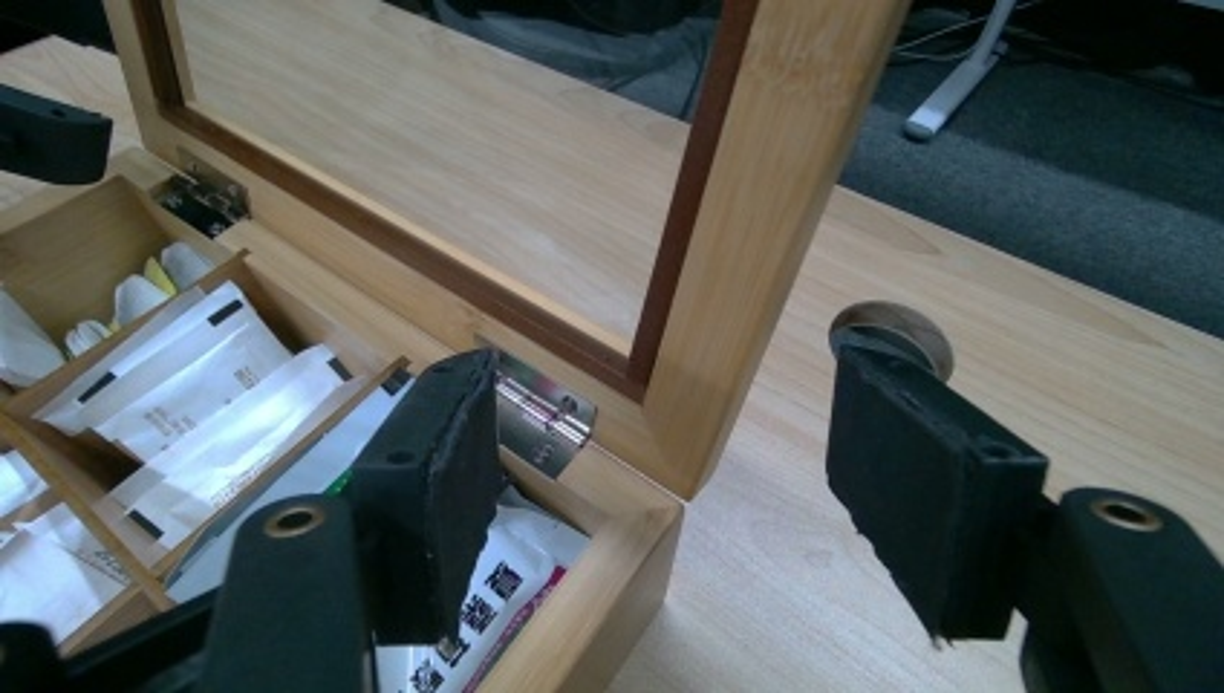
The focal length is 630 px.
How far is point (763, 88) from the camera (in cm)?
9.3
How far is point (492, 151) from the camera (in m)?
0.339
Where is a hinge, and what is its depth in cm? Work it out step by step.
Position in the image: (547, 417)
Opposite edges: (513, 450), (552, 383)
Size in the image = √((552 − 513)² + (450 − 383)²) = 78 px
Real size ≈ 1.9 cm
Depth = focal length × real size ÷ size in the image = 630 × 1.9 ÷ 78 = 15.3 cm
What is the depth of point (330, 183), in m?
0.181
